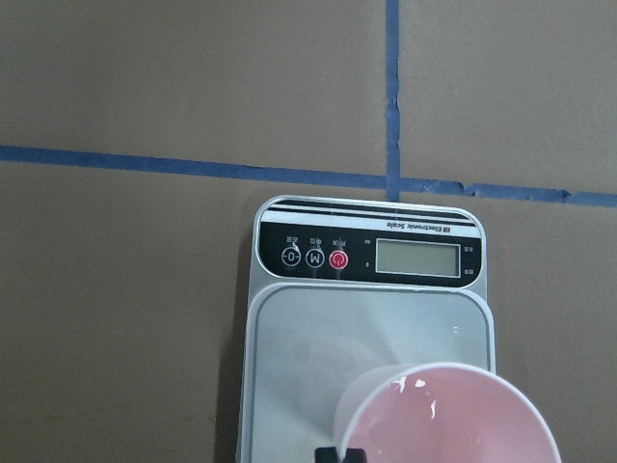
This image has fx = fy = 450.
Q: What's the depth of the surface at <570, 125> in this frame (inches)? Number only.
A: 13.0
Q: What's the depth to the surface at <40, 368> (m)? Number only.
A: 0.267
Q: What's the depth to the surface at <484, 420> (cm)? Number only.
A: 21.8
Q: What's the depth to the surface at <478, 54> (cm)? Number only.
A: 33.1
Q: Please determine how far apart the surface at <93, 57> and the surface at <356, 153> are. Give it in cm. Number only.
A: 18.8
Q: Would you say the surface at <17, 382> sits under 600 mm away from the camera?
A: Yes
